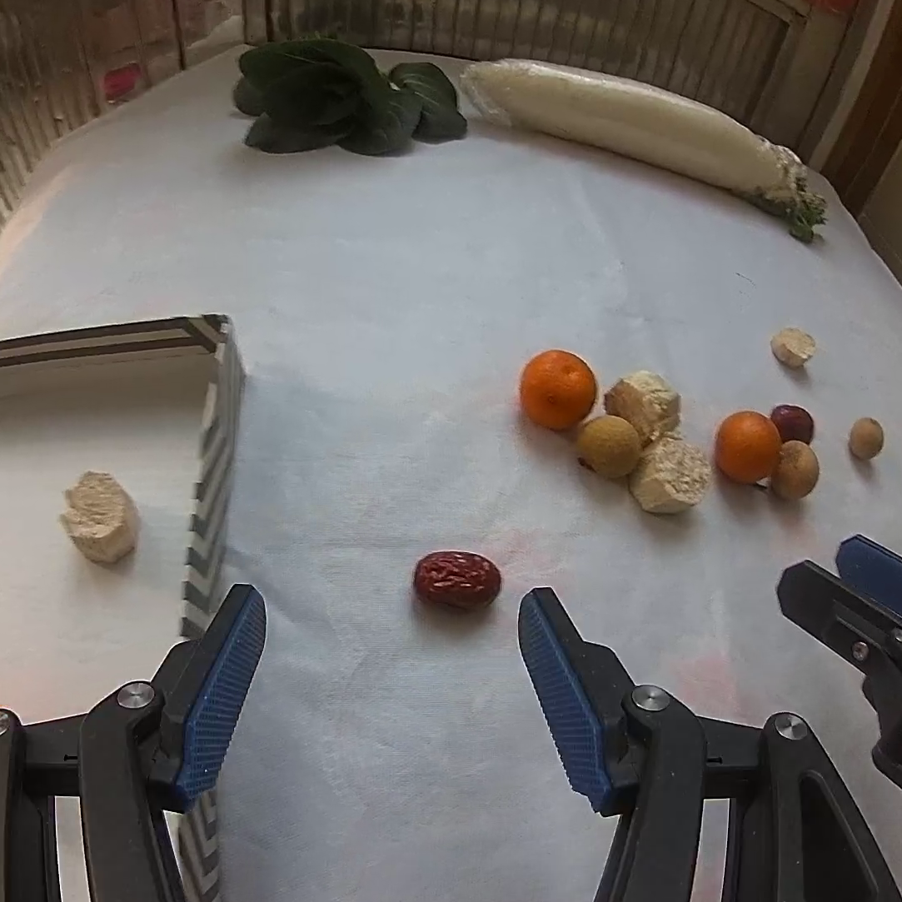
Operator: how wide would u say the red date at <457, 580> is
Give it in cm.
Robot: Roughly 2.0 centimeters.
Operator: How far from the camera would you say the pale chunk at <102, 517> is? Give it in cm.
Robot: Roughly 15.7 centimeters.
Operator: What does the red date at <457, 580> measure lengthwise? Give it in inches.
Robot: Roughly 1.1 inches.
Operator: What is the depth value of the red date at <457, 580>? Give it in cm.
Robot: Roughly 15.9 centimeters.
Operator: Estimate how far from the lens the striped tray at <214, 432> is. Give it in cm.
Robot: Roughly 16.3 centimeters.
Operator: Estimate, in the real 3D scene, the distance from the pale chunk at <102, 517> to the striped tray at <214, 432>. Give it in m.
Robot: Roughly 0.051 meters.
